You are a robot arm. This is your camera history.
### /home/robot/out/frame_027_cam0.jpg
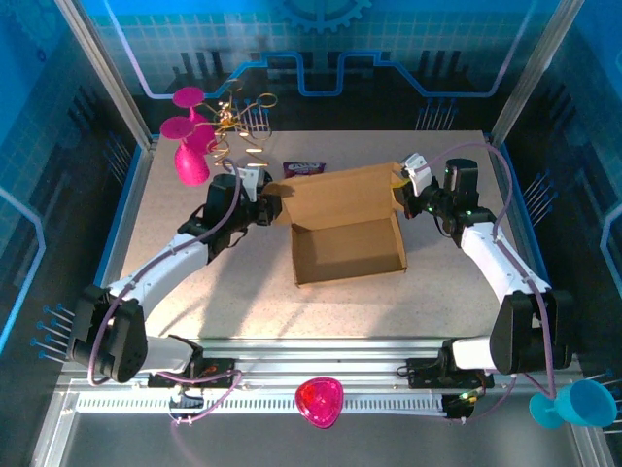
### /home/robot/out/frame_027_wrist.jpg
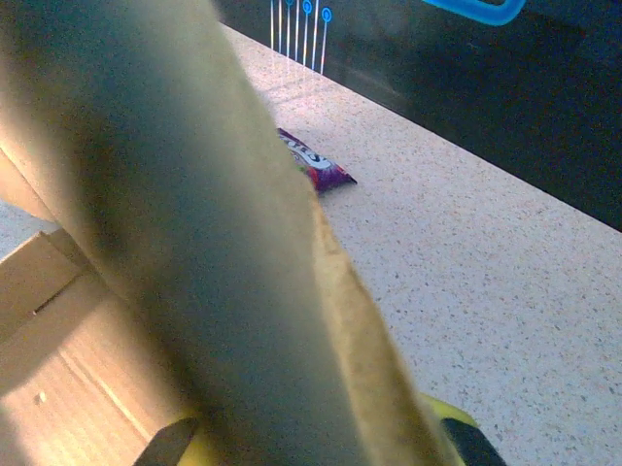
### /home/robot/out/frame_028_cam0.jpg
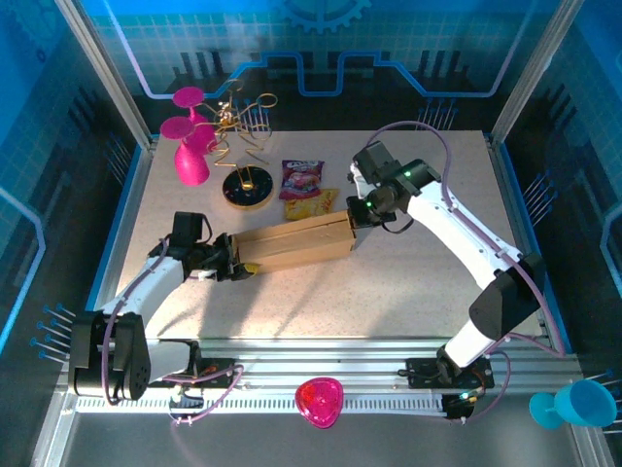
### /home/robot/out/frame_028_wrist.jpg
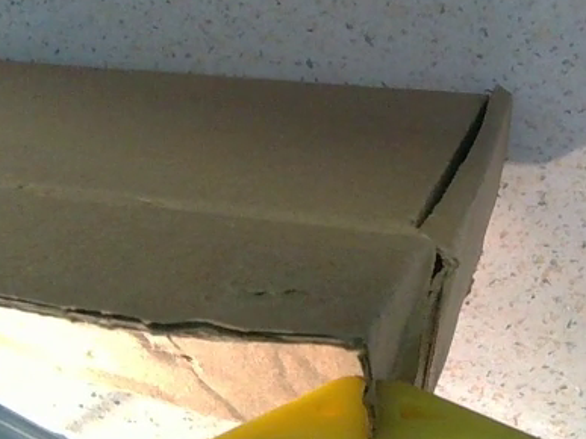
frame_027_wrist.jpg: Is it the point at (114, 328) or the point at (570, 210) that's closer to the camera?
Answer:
The point at (114, 328), by the look of it.
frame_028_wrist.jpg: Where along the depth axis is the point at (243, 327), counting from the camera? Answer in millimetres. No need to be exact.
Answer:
Roughly 92 millimeters from the viewpoint.
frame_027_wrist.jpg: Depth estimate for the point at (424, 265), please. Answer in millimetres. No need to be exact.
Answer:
Maybe 369 millimeters.
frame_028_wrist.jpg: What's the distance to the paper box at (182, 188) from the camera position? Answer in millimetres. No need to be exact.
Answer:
147 millimeters or so.
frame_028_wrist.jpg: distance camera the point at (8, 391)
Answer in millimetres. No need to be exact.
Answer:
It's about 399 millimeters away.
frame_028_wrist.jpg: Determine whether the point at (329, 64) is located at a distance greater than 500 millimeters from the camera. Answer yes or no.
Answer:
no
